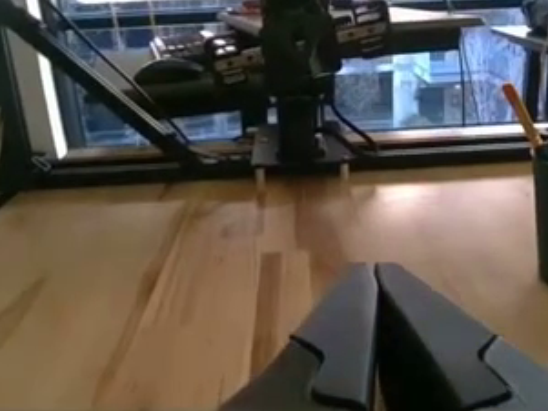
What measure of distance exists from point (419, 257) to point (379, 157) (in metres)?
0.257

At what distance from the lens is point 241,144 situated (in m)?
0.898

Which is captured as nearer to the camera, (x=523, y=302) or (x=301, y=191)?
(x=523, y=302)

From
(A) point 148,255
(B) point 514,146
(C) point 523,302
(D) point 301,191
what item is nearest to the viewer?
(C) point 523,302

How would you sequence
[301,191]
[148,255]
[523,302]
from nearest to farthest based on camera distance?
[523,302], [148,255], [301,191]

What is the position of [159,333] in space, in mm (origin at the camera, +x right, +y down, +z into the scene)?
(-83, 94, 448)

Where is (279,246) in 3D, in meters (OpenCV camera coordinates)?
(0.007, 0.039, 0.573)

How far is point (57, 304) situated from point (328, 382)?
47.9 cm

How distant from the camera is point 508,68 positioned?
3331 mm

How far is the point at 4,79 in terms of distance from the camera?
727 mm

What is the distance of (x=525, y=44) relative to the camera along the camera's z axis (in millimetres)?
2415

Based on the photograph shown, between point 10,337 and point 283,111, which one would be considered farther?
point 283,111

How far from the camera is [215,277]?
52.4cm

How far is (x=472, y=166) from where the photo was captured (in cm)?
75.2

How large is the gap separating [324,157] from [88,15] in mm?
3288

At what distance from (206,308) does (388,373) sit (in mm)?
399

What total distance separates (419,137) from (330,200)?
231mm

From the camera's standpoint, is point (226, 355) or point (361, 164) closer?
point (226, 355)

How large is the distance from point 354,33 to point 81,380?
39.1cm

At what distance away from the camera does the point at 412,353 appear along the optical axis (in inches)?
2.95

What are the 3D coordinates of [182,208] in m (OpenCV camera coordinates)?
(-0.102, 0.002, 0.686)

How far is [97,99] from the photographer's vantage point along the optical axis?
2.428 feet

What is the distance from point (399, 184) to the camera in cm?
70.6
